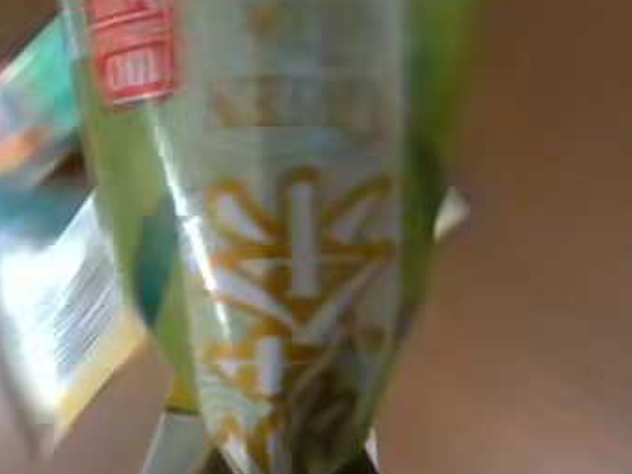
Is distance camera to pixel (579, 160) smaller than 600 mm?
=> yep
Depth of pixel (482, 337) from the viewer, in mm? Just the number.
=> 271
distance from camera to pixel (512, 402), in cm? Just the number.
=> 26.8
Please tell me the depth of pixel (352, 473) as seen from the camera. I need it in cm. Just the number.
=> 7.1
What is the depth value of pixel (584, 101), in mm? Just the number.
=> 263
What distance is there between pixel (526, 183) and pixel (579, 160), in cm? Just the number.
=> 2.3
